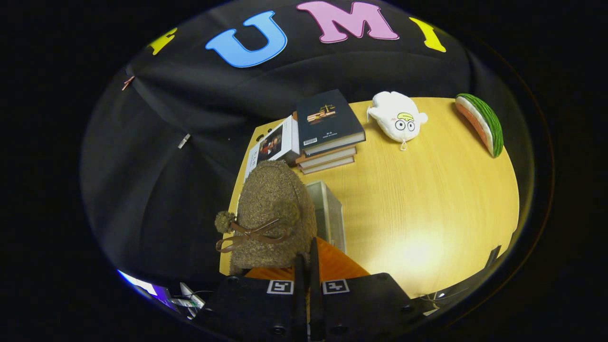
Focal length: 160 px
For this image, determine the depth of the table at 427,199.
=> 30.9 cm
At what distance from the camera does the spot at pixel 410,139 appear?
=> 40.7 cm
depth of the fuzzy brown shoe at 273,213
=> 11.6 cm
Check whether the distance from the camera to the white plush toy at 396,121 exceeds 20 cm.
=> yes
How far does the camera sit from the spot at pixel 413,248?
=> 26.9 cm
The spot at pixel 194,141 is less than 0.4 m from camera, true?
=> no
